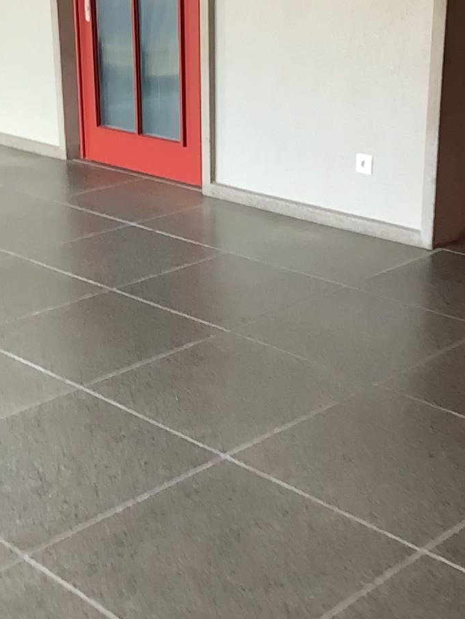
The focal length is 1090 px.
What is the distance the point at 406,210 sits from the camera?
4988 mm

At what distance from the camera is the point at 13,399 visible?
3.46 meters

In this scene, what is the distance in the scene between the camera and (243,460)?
10.1 feet

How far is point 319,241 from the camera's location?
4946 mm

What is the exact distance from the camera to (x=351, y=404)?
343 cm

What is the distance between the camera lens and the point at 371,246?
16.1ft

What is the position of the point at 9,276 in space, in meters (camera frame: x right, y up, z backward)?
(-0.94, 0.13, -4.55)

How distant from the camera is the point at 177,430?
3.26m

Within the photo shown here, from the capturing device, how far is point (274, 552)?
2.65 m

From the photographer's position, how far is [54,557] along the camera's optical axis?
103 inches
